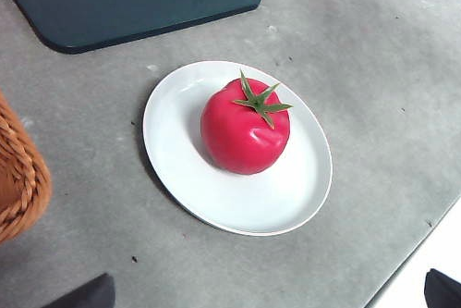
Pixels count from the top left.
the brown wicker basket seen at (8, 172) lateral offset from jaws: Left: 16.3 centimetres
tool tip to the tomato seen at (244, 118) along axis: 23.6 centimetres
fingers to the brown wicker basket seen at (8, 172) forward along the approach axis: 14.1 centimetres
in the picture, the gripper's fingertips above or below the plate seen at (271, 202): Below
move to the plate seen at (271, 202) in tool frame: Left: 0.1 centimetres / down: 8.4 centimetres / forward: 25.6 centimetres
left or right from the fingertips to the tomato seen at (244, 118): Left
